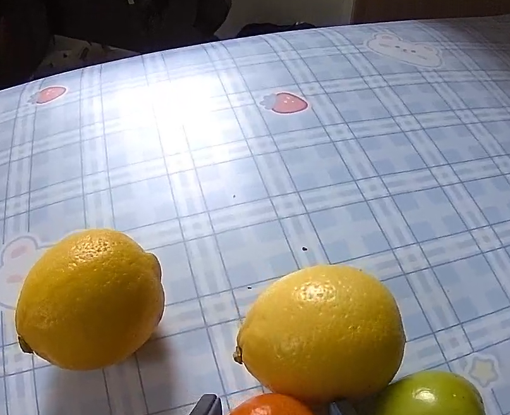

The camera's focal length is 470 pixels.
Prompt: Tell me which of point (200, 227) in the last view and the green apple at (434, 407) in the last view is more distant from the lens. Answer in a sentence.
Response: The farther one is point (200, 227) in the last view.

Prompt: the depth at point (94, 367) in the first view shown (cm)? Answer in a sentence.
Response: Its depth is about 17.6 cm.

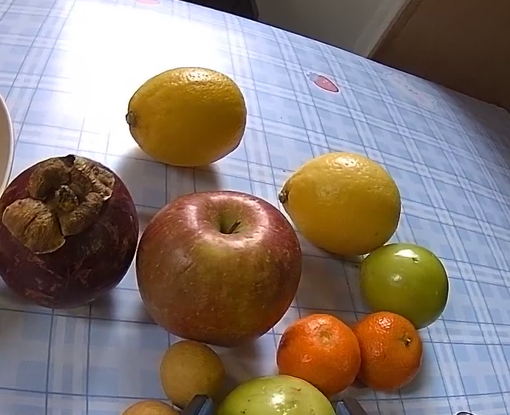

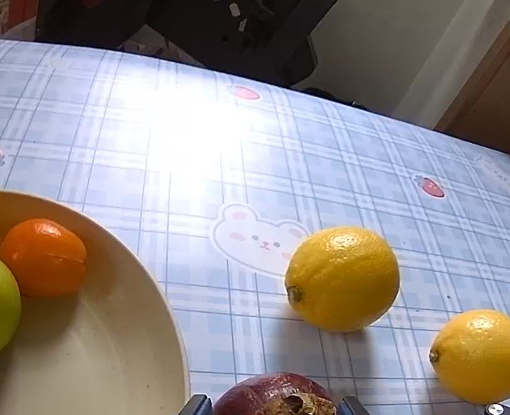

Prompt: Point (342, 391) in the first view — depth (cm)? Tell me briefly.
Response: Roughly 15.3 cm.

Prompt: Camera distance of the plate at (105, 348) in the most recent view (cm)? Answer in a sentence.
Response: I'd say 20.0 cm.

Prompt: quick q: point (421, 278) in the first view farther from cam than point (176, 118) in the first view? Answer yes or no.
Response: No

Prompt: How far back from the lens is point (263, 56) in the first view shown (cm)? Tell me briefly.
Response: 35.4 cm, roughly.

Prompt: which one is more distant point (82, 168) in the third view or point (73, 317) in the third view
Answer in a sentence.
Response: Point (82, 168) in the third view, it's more distant.

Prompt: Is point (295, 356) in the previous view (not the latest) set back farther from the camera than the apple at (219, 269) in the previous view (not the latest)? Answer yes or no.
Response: Yes

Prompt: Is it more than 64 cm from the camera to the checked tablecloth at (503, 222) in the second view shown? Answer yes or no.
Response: No

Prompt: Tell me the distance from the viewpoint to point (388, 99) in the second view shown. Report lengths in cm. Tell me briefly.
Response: Roughly 43.7 cm from the viewpoint.

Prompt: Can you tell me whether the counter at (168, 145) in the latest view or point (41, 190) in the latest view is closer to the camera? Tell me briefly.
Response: Should be point (41, 190) in the latest view.

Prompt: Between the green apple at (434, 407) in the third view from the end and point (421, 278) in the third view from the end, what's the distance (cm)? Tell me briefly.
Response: 9.1 cm

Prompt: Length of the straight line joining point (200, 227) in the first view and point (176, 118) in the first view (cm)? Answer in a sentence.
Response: That's roughly 9.3 cm.

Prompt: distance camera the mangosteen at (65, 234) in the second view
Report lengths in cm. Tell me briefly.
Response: Depth: 14.7 cm.

